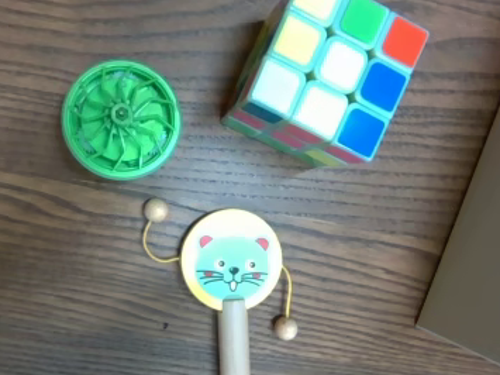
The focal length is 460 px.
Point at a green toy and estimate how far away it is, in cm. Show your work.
Position in the image: (121, 119)
Edges: (62, 120), (180, 120)
Apparent span = 180 - 62 = 118 px
Actual span ≈ 5.1 cm
Depth = focal length * actual span / apparent span = 460 * 5.1 / 118 = 19.9 cm
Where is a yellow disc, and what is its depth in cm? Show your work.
Position in the image: (231, 258)
Edges: (180, 261), (282, 256)
Apparent span = sqrt((282 - 180)^2 + (261 - 256)^2) = 102 px
Actual span ≈ 5.0 cm
Depth = focal length * actual span / apparent span = 460 * 5.0 / 102 = 22.5 cm
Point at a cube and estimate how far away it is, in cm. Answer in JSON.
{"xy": [337, 50], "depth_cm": 17.3}
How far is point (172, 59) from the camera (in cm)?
22.1
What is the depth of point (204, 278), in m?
0.222
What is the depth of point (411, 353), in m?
0.250
